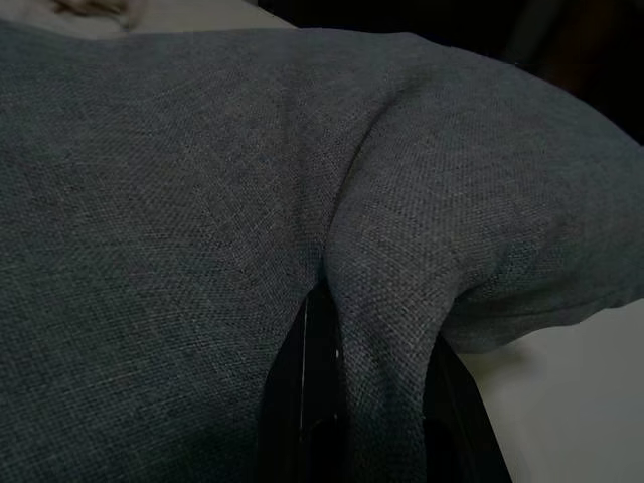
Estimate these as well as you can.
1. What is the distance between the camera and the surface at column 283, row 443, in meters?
0.06 meters
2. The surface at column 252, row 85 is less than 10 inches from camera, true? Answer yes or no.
Yes
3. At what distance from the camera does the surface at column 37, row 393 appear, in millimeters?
68 millimeters
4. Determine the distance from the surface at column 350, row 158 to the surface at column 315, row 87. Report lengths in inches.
1 inch
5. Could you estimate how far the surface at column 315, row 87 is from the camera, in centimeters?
12 centimeters
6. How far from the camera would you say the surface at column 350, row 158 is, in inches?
4 inches
